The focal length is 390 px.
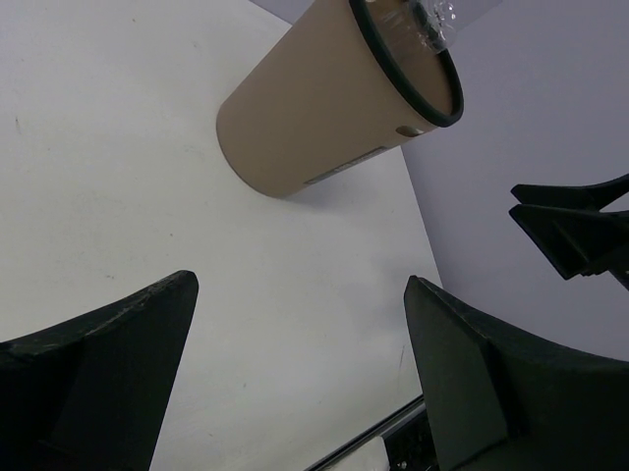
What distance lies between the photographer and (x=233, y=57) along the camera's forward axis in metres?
0.57

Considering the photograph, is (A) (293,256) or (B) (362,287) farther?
(B) (362,287)

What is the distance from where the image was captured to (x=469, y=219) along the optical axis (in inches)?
32.85

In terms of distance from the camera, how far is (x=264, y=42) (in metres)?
0.64

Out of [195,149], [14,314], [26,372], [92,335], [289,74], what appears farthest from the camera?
[195,149]

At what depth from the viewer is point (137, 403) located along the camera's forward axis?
4.05 inches

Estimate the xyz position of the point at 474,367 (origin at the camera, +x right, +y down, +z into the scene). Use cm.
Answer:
(3.6, 2.9, 8.6)

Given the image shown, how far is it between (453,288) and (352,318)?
0.38 meters

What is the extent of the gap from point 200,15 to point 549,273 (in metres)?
0.75

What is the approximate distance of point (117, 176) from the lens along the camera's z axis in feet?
1.25

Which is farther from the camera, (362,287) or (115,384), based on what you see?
(362,287)

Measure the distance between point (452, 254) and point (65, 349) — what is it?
0.86 meters

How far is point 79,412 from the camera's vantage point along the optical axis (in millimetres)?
77

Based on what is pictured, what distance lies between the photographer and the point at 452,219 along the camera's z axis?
859 mm

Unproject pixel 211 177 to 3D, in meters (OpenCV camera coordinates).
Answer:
(-0.124, -0.075, 0.468)

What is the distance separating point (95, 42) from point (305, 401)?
0.47m

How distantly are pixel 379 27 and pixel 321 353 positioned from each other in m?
0.42

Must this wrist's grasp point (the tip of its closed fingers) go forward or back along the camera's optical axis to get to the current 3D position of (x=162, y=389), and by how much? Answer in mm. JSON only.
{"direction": "back", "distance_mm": 29}

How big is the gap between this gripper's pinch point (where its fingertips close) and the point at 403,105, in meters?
0.26

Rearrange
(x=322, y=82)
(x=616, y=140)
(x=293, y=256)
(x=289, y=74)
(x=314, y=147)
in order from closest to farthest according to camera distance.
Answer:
(x=322, y=82) < (x=289, y=74) < (x=314, y=147) < (x=293, y=256) < (x=616, y=140)

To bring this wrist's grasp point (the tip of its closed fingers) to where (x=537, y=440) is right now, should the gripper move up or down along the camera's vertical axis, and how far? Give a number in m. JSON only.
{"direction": "down", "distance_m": 0.018}

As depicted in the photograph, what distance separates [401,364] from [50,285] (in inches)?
19.99

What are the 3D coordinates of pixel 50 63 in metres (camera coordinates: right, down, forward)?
(-0.254, -0.170, 0.368)

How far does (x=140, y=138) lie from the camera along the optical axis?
41.3 cm

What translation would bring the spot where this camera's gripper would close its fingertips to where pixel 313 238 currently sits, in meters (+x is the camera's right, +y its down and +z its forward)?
(0.004, -0.017, 0.419)

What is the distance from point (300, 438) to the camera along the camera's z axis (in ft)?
1.45
